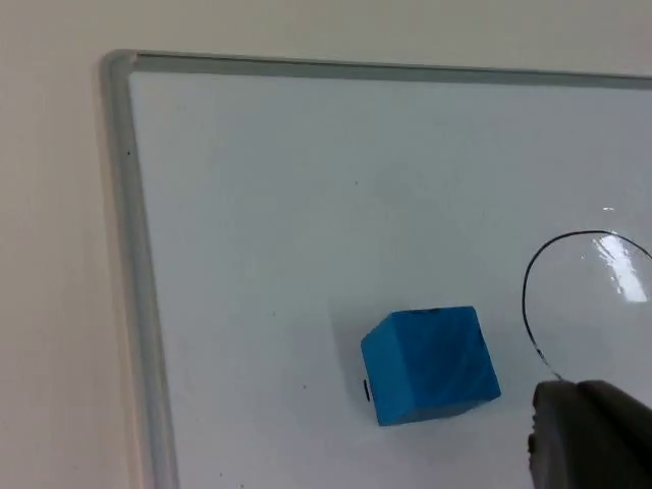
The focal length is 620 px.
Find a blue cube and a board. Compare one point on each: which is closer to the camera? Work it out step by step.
Blue cube: pixel (429, 366), depth ≈ 31.1 cm
Board: pixel (304, 199), depth ≈ 40.3 cm
Depths: 31.1 < 40.3
Closer: blue cube
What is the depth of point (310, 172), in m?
0.415
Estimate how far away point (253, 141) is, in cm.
41.4
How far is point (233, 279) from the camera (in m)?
0.361
